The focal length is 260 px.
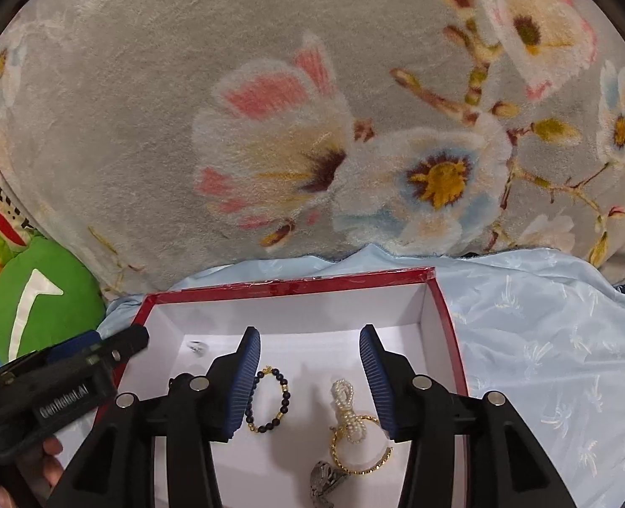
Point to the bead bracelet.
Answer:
[286,392]

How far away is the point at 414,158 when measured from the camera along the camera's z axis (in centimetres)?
22.6

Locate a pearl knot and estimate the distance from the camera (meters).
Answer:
(345, 407), 0.219 meters

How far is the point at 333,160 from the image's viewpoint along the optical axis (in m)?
0.24

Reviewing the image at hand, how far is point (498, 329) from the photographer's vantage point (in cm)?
23.1

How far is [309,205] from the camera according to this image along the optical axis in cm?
28.0

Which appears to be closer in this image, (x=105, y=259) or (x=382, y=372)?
(x=382, y=372)

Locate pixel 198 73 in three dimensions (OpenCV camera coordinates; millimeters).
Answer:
(-95, -154, 167)

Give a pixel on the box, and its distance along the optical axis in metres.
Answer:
(291, 287), 0.244 metres

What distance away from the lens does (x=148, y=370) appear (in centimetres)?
25.0

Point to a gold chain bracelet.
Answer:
[360, 470]

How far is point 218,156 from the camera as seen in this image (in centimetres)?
23.3

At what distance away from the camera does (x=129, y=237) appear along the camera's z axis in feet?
1.03

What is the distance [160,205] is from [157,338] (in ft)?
0.55

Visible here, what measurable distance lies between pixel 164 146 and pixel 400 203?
256mm

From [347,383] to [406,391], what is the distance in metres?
0.19

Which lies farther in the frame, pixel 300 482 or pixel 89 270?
pixel 89 270

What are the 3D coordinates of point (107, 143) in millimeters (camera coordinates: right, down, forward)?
(-229, -129, 207)

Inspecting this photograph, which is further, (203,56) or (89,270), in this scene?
(89,270)

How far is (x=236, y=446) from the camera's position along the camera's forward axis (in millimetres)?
205

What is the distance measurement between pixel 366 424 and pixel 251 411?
0.12 metres
